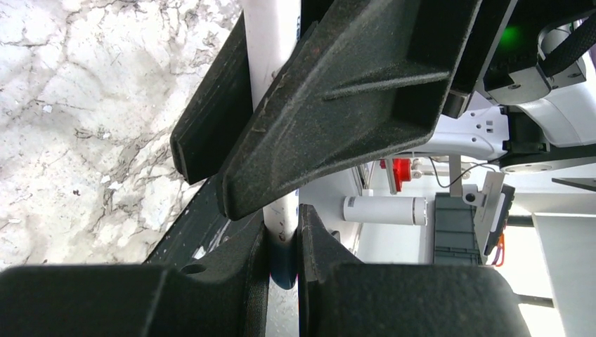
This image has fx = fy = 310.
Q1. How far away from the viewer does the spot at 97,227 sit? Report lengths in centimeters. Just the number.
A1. 25.4

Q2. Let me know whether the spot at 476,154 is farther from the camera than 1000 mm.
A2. no

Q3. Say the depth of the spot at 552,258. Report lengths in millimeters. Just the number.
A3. 2315

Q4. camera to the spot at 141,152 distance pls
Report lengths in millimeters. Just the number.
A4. 292

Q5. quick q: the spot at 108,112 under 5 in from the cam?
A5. no

